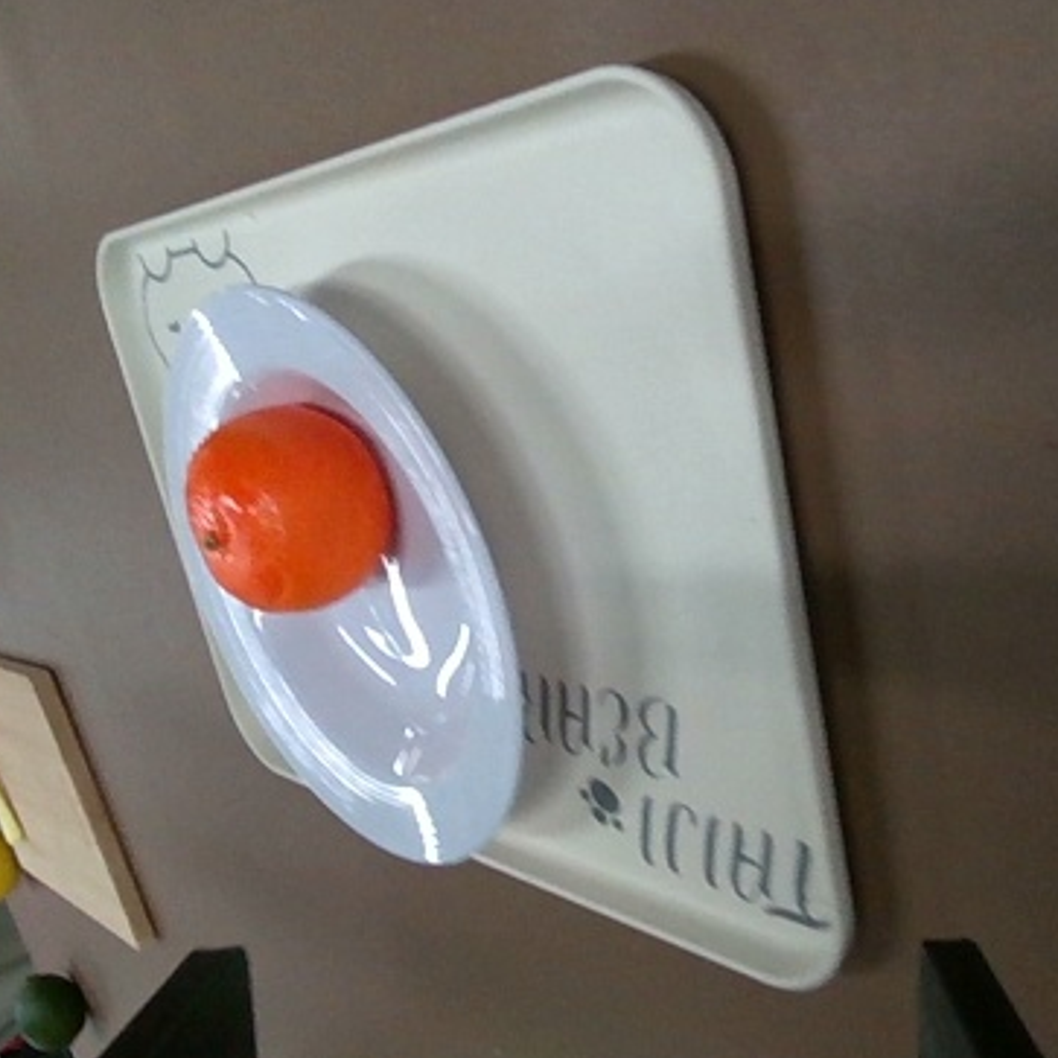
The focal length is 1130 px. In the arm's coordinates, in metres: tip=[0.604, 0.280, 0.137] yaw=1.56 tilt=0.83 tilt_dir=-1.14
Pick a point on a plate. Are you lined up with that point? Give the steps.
Plate: pixel (380, 689)
Going straight down, the gripper lands at: (1041, 618)
Offset right in the picture ≈ -0.280 m
Offset up in the picture ≈ -0.135 m
Picture right, in the arm's axes = (cos(yaw), sin(yaw)) = (cos(1.56), sin(1.56)) = (0.011, 1.000)
Picture up, in the arm's axes = (-sin(yaw), cos(yaw)) = (-1.000, 0.011)
Move = offset right × picture right + offset up × picture up = -0.280 × (0.011, 1.000) + (-0.135) × (-1.000, 0.011) = (0.132, -0.281) m
Target = tip + move = (0.604, 0.280) + (0.132, -0.281) = (0.736, -0.001) m
Distance to move = √(0.132² + (-0.281)²) = 0.310 m
Lined up (within 0.02 m)? 0.310 ≥ 0.02, so no
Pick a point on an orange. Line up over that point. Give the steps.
Orange: pixel (284, 485)
Going straight down, the gripper lands at: (1041, 618)
Offset right in the picture ≈ -0.241 m
Offset up in the picture ≈ -0.017 m, ignoring height (the point only appears above the landing spot because of the viewpoint)
Picture right, in the arm's axes = (cos(yaw), sin(yaw)) = (cos(1.56), sin(1.56)) = (0.011, 1.000)
Picture up, in the arm's axes = (-sin(yaw), cos(yaw)) = (-1.000, 0.011)
Move = offset right × picture right + offset up × picture up = -0.241 × (0.011, 1.000) + (-0.017) × (-1.000, 0.011) = (0.014, -0.241) m
Target = tip + move = (0.604, 0.280) + (0.014, -0.241) = (0.618, 0.039) m
Distance to move = √(0.014² + (-0.241)²) = 0.241 m
Lined up before moving (within 0.02 m)? 0.241 ≥ 0.02, so no
